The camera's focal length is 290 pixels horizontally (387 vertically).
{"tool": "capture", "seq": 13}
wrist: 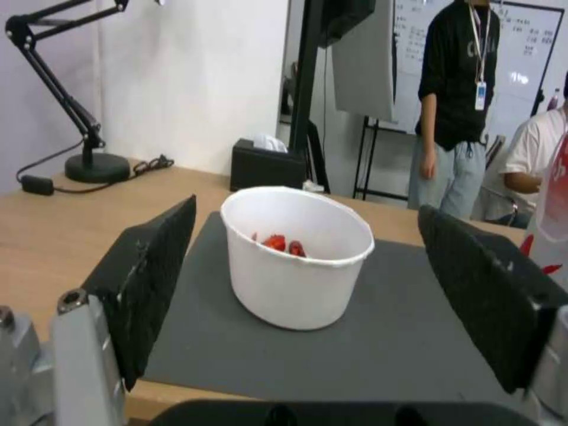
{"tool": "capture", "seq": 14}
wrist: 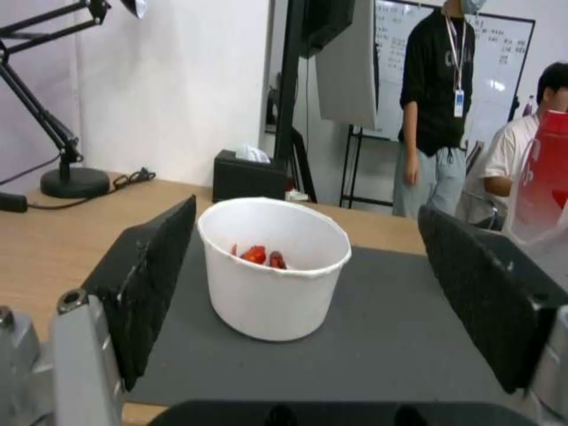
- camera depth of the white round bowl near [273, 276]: 0.35 m
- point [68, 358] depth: 0.06 m
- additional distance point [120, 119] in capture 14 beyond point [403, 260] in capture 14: 0.21 m
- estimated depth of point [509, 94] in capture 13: 2.80 m
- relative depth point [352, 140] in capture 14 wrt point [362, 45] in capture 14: 1.23 m
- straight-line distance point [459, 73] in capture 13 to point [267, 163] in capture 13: 1.45 m
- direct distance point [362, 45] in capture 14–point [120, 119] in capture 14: 1.38 m
